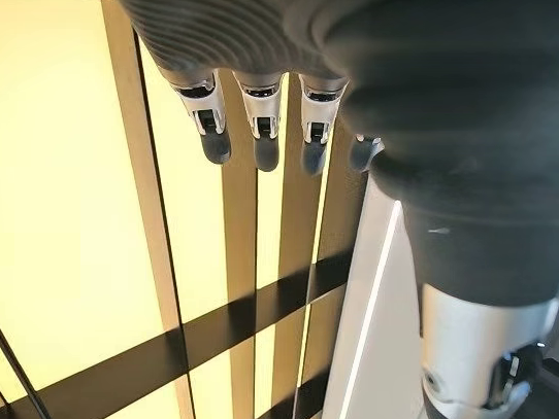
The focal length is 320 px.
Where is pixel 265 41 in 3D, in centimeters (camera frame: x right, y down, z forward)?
(-0.3, -3.8, 7.7)

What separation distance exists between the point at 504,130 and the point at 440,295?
1.34 inches

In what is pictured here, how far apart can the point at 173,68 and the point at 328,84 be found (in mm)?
68

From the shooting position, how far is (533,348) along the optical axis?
5.8 cm

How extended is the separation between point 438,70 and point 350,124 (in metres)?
0.02

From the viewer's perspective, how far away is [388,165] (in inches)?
2.35

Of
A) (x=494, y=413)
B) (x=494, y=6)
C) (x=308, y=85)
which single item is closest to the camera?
(x=494, y=6)

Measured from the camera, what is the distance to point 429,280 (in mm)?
63

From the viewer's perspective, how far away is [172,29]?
0.08 meters

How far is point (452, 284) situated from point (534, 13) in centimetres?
4.3

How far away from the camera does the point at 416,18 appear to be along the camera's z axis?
4.4 cm

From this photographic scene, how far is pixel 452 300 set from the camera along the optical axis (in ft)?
0.20

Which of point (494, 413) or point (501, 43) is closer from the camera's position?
point (501, 43)

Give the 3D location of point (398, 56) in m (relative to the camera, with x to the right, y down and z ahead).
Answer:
(0.017, -0.022, 0.048)

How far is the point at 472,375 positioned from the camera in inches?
2.60

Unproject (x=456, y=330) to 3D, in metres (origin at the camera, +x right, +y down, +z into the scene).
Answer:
(0.037, 0.025, 0.065)

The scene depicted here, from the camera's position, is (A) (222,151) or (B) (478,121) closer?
(B) (478,121)

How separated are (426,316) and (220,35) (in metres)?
0.08

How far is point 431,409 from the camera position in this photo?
7.9 centimetres

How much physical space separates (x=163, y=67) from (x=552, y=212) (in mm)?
100

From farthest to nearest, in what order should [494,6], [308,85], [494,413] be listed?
[308,85]
[494,413]
[494,6]

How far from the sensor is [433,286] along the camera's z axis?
63 mm
